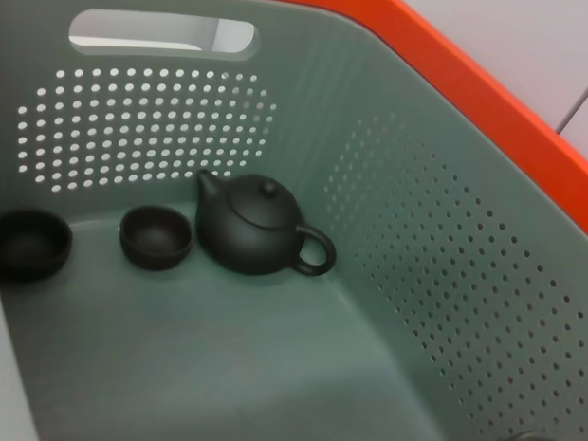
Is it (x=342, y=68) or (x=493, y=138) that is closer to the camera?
(x=493, y=138)

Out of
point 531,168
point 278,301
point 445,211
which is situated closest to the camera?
point 531,168

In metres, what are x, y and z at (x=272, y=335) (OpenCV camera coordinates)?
(-0.014, 0.076, 0.382)

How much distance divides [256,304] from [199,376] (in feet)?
0.229

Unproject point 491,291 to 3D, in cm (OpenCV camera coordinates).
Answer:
(11.2, 4.0, 32.6)

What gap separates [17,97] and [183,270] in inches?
5.88

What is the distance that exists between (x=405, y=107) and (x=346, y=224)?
9.8 centimetres

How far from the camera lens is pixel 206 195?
0.403 meters

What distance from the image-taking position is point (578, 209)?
280 millimetres

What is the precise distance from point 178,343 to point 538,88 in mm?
262

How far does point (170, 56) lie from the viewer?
0.347 m

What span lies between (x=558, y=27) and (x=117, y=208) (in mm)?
299

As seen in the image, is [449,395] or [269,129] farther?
[269,129]

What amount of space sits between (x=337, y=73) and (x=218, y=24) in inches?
12.41

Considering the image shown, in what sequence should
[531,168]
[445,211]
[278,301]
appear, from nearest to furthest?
[531,168], [445,211], [278,301]

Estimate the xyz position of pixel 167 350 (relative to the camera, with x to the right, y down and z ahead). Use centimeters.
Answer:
(-7.7, 7.9, 35.0)

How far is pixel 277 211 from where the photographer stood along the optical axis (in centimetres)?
40.1

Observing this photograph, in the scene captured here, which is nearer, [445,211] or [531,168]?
[531,168]

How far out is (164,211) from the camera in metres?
0.405

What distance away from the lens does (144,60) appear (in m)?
0.339

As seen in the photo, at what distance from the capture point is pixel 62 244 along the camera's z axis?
1.204 feet

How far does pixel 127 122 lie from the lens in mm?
361

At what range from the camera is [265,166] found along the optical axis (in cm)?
43.9
